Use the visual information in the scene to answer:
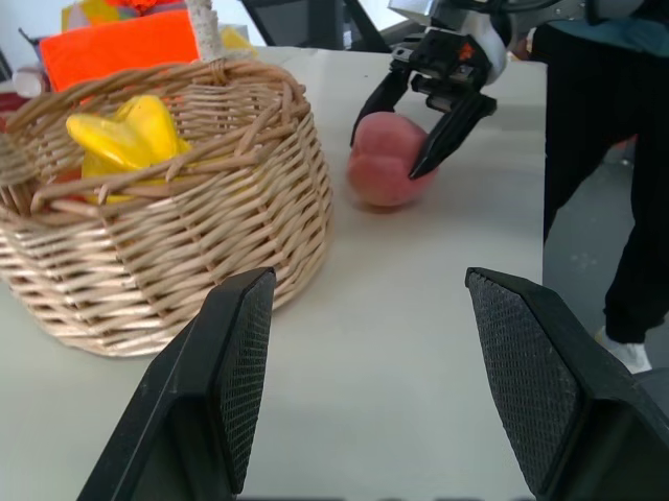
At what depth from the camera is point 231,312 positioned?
0.242ft

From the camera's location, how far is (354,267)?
0.890 ft

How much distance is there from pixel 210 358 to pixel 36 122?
0.927 ft

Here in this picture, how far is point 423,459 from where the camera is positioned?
0.571ft

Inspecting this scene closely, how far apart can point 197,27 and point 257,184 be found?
16.8cm

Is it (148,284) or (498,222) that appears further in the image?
(498,222)

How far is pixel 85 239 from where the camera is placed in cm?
17.0

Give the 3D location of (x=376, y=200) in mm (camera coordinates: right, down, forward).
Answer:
(32, -38, 310)

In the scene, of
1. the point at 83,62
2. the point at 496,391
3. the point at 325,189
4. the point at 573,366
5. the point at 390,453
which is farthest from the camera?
the point at 83,62

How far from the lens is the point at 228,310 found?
7.4cm

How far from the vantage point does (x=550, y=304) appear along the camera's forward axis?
75 mm

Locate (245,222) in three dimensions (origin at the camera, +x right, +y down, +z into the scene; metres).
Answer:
(-0.043, -0.014, 0.200)

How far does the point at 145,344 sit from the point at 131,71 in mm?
205

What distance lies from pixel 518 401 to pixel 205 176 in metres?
0.148

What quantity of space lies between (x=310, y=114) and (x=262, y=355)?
0.584 ft

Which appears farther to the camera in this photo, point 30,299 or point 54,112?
point 54,112

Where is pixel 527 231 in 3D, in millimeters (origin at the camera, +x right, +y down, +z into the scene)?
(137, -14, 294)

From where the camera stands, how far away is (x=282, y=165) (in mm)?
209

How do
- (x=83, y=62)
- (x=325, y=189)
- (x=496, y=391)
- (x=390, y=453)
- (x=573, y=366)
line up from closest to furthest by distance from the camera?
1. (x=573, y=366)
2. (x=496, y=391)
3. (x=390, y=453)
4. (x=325, y=189)
5. (x=83, y=62)

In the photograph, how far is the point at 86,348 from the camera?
21.6cm

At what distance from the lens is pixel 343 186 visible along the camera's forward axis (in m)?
0.349

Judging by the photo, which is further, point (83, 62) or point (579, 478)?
point (83, 62)

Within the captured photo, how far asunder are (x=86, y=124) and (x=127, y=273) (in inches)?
3.62
